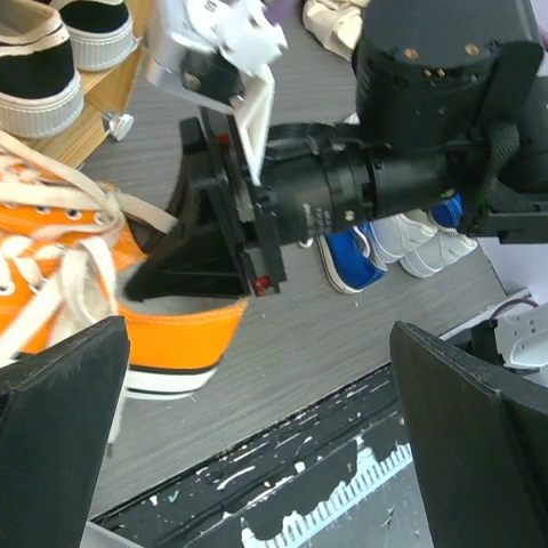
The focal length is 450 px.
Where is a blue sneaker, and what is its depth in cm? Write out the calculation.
Pixel: (352, 263)
Edges: (325, 269), (376, 253)
Apparent size = √((376 - 325)² + (269 - 253)²) = 53 px
True size ≈ 7.5 cm
Depth = focal length × true size / apparent size = 450 × 7.5 / 53 = 63.7 cm
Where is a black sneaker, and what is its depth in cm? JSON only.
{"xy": [98, 23], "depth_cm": 37.8}
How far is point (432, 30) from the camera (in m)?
0.168
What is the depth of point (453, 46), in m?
0.165
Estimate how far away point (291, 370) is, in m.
0.582
